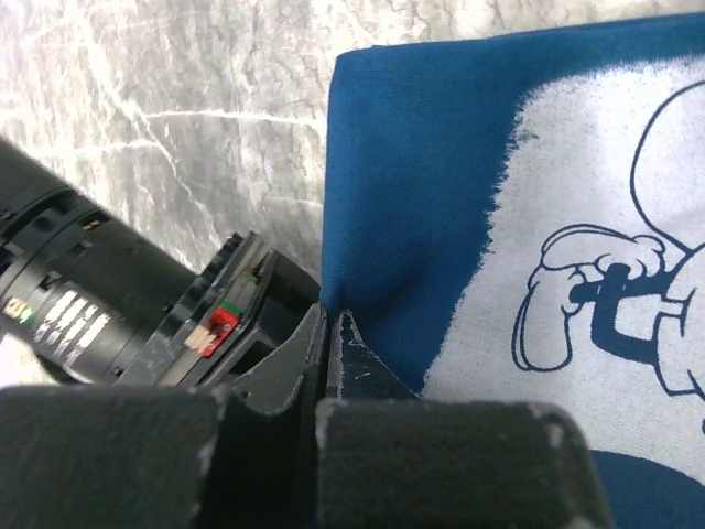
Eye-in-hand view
range to point (365, 71) (inches) = 6.6
point (693, 144) depth from viewpoint (inches) = 5.1
distance from camera to point (643, 54) (inches) = 5.2
shallower of point (692, 261) and point (139, 62) = point (692, 261)
